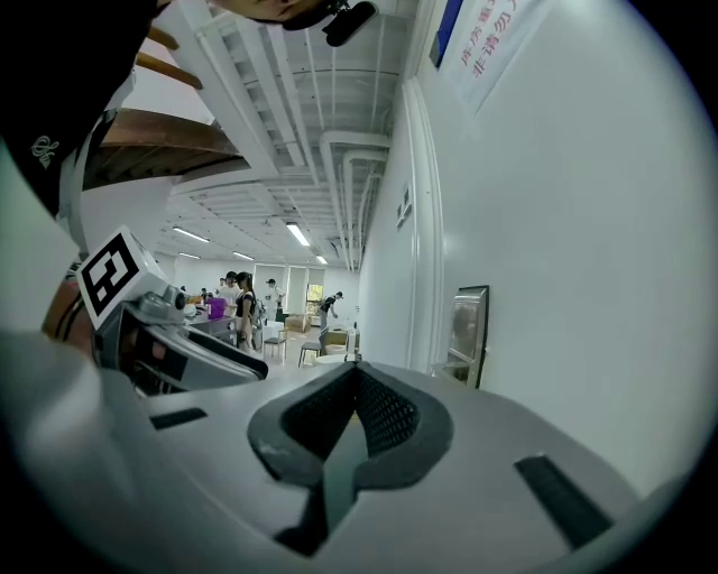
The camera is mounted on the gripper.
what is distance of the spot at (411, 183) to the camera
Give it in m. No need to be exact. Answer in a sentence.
Its depth is about 0.5m.

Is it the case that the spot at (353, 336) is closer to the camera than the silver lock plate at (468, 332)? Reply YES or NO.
NO

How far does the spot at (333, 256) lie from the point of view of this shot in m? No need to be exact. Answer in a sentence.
Its depth is about 3.6m.

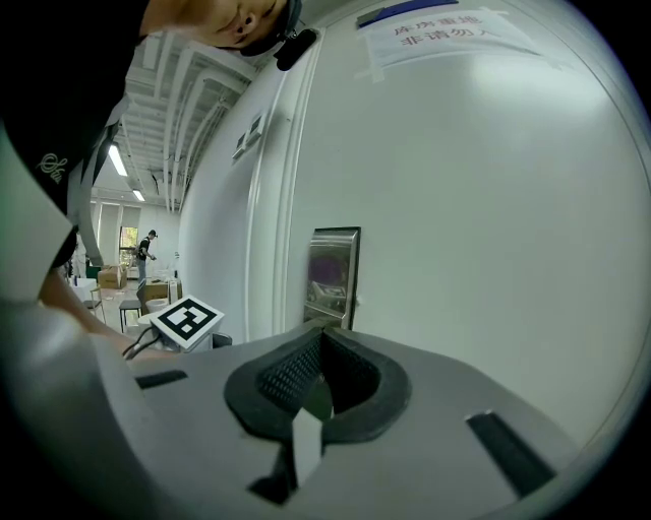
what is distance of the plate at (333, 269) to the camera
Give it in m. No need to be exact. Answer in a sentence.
Its depth is about 0.2m.

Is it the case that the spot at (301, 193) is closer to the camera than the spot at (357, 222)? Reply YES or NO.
NO

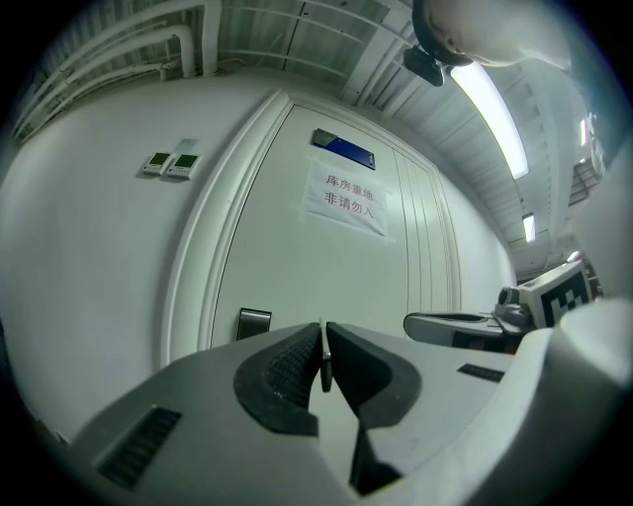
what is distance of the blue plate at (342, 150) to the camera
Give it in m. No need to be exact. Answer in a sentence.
Its depth is about 0.5m.

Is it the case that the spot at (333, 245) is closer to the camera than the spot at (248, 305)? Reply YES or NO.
NO

